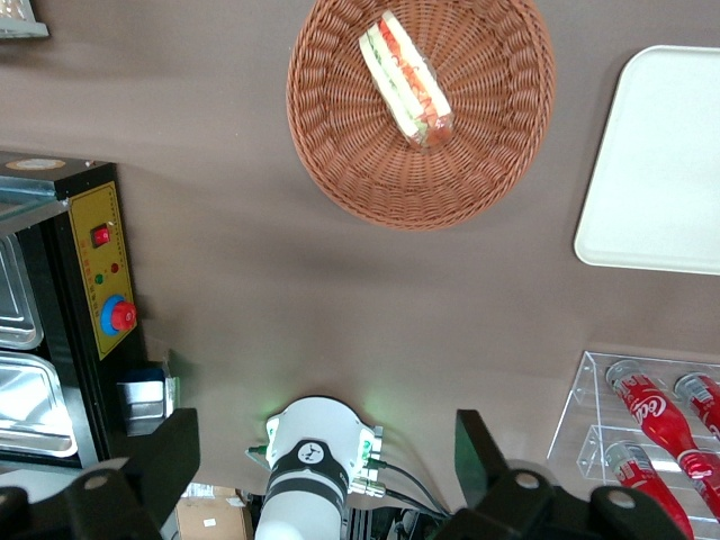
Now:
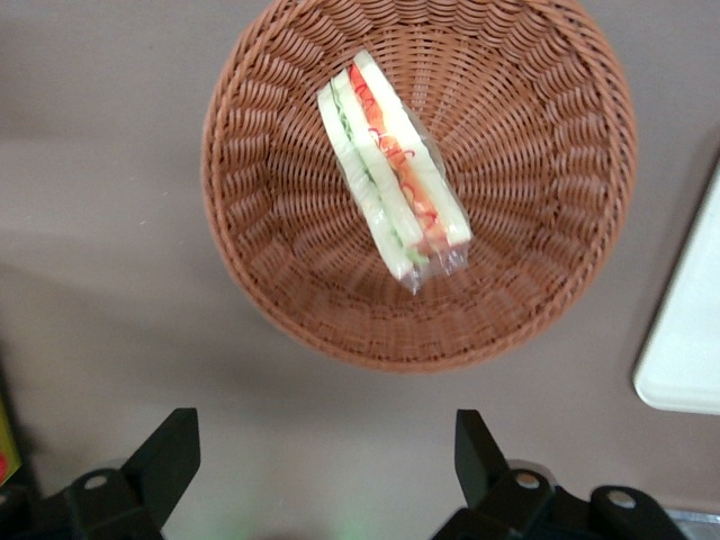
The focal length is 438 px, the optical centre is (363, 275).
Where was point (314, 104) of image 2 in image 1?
[356, 47]
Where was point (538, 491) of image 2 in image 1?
on the gripper
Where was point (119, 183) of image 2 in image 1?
[223, 106]
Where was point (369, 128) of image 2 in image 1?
[392, 56]
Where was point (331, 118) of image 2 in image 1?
[368, 52]
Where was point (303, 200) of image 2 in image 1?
[346, 113]
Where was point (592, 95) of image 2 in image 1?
[526, 34]
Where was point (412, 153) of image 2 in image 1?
[417, 68]
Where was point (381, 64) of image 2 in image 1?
[399, 19]
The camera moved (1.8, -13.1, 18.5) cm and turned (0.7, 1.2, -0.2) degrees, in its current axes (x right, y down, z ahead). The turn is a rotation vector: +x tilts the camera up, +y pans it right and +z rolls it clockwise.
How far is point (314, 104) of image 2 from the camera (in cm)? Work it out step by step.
In image 1: (356, 47)
Lens distortion: small
Without the rotation = (356, 47) rotated by (-0.7, -1.2, 0.2) degrees = (348, 54)
Disparity in y = 54 - 104 = -50 px
Pixels from centre = 54 - 275 = -221 px
Depth = (focal length * move down - pixels from centre * move ahead) / disparity = (438 * (-13.1) - (-221) * 18.5) / (-50) = (-5737.8 - (-4088.5)) / (-50) = -1649.3 / (-50) = 33.0 cm
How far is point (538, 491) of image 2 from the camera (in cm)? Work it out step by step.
In image 1: it moves with the camera, so can't triangulate
Depth by eye: about 9.9 cm
